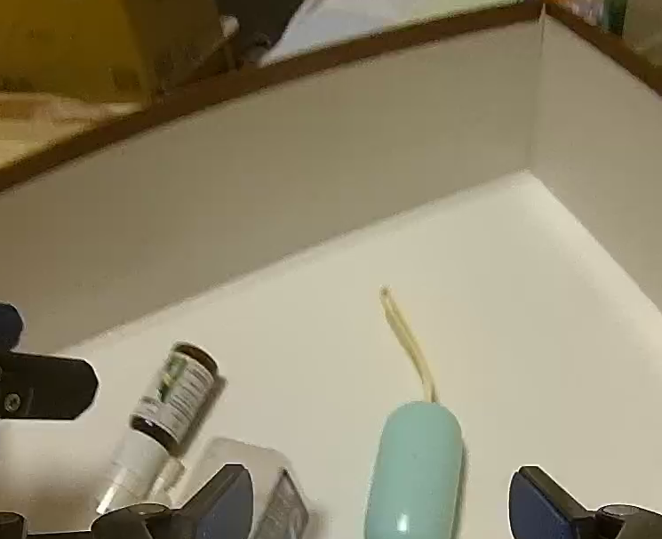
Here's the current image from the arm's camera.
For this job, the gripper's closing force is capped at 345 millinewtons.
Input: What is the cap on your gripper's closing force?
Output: My closing force is capped at 345 millinewtons.
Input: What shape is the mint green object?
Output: It is a rounded, elongated capsule shape.
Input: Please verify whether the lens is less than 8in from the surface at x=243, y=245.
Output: No
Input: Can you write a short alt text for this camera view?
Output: A robot gripper reaches over a white-floored bin holding a few small items.
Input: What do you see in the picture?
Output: I see a white bin with a brown rim, holding a mint green object with a pale cord, a small dark bottle with a white cap, and a clear plastic item, with dark gripper parts at the edges.
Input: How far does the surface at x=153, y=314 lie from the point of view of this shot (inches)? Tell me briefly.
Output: 13.4in from the camera.
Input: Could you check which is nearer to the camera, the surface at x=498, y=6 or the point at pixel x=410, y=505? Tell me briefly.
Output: The point at pixel x=410, y=505 is closest.
